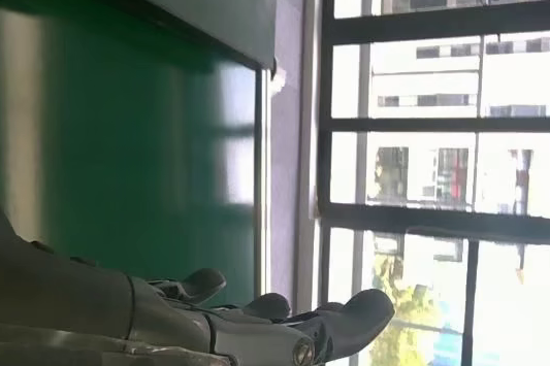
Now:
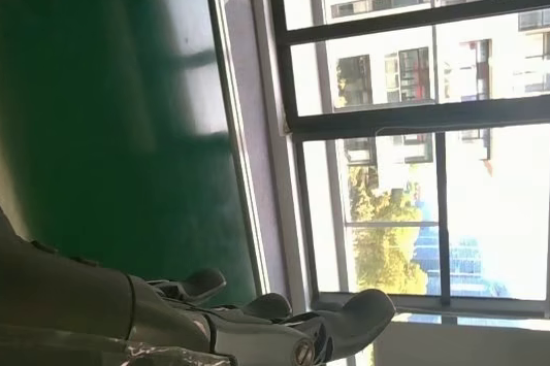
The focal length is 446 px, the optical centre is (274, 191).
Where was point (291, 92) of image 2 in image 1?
[326, 176]
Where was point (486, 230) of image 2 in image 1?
[513, 347]
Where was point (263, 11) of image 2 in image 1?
[311, 96]
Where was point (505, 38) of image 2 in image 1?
[547, 151]
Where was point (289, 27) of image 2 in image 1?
[334, 115]
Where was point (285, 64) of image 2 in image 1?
[324, 149]
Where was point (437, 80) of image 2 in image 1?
[474, 182]
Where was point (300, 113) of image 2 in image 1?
[333, 199]
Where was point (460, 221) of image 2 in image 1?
[486, 329]
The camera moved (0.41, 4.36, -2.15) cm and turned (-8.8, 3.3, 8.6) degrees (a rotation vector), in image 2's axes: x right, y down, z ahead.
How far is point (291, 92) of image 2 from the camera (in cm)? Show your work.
Same point in image 1: (326, 176)
Lens distortion: small
With the camera's turn undone = (326, 176) rotated by (8.8, -3.3, -8.6) degrees = (293, 101)
Parallax in y = 101 - 92 = 9 px, too small to triangulate
Depth: about 245.6 cm
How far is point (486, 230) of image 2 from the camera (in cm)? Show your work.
Same point in image 1: (513, 347)
Lens distortion: small
With the camera's turn undone = (513, 347) rotated by (8.8, -3.3, -8.6) degrees = (488, 238)
Parallax in y = 238 - 230 = 8 px, too small to triangulate
Depth: about 235.1 cm
